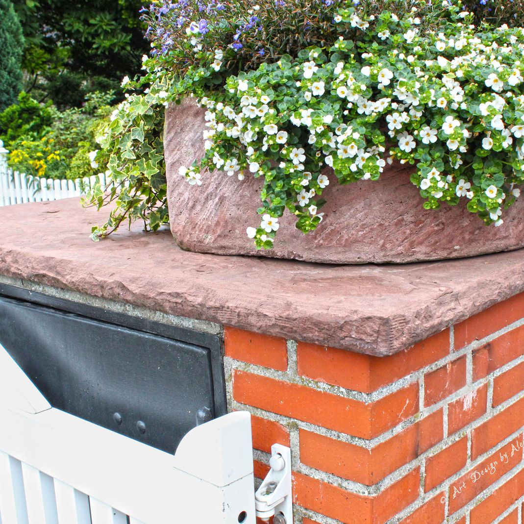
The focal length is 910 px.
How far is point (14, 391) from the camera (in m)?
1.568
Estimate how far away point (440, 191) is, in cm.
135.3
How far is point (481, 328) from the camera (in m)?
1.437
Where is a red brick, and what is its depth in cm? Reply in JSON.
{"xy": [325, 404], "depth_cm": 130.0}
